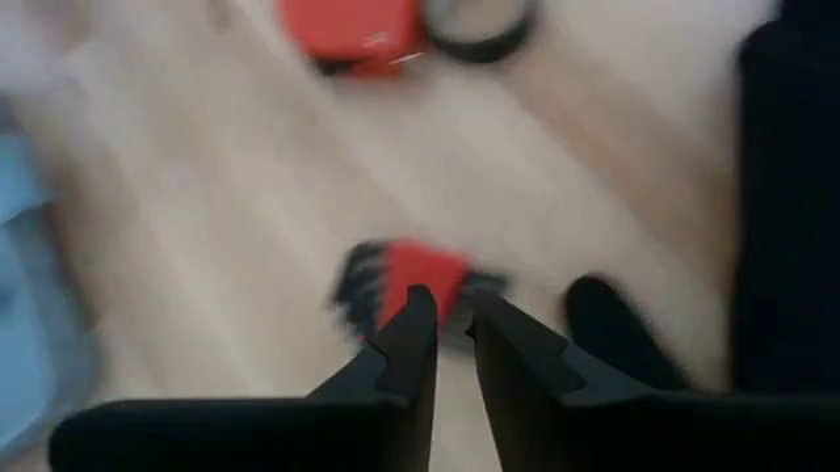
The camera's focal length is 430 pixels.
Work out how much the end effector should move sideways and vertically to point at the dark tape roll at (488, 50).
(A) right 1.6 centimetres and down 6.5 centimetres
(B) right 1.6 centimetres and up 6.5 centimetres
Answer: B
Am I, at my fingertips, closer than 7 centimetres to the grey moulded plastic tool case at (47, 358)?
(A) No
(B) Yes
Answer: A
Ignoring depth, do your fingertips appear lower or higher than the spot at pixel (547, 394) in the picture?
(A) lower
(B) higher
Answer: B
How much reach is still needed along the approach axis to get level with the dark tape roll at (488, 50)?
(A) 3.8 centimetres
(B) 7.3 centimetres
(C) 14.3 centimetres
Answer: B
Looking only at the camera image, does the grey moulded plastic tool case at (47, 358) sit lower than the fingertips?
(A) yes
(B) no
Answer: A
